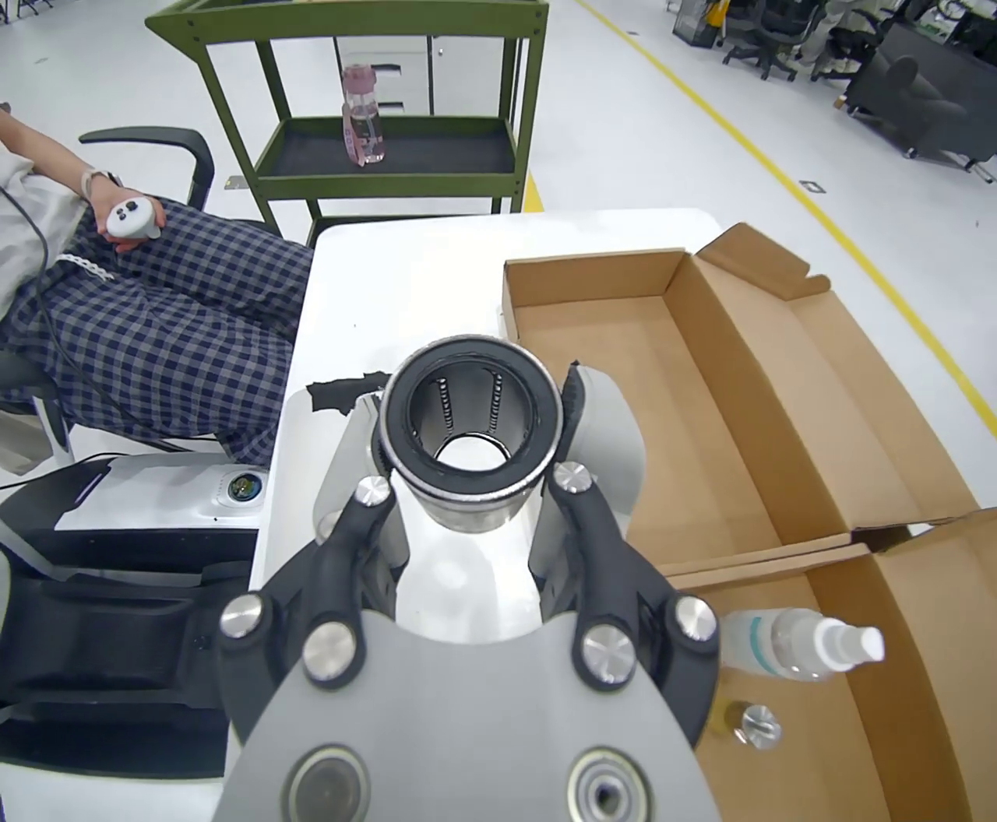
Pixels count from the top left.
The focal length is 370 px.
Please work out how wide the bearing sleeve is. In cm, please. Answer: That'd be about 5.2 cm.
the depth at the bearing sleeve, in cm? Answer: The depth is 9.7 cm.
